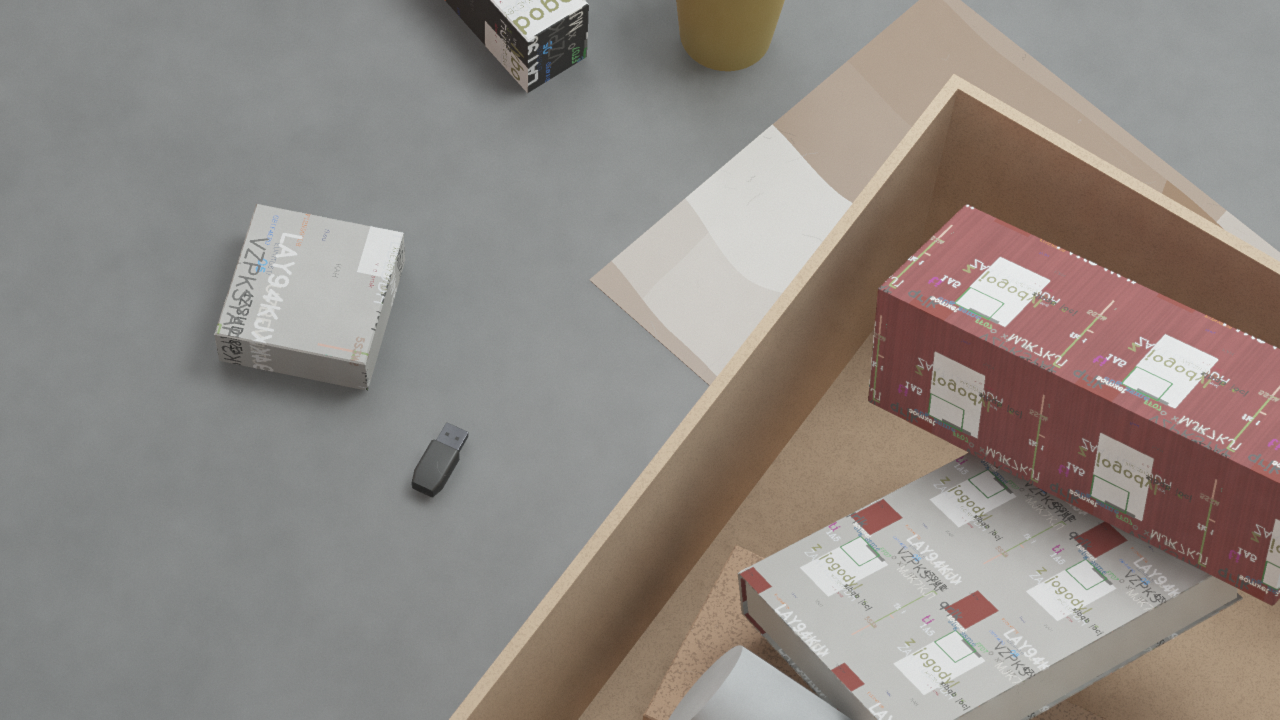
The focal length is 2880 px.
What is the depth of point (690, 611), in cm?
133.8
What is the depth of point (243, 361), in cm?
139.1
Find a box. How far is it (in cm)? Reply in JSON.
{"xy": [310, 297], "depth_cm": 138.3}
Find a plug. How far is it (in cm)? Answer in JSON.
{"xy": [439, 460], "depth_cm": 136.3}
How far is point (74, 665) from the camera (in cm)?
131.7
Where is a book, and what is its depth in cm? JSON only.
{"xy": [969, 600], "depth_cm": 119.8}
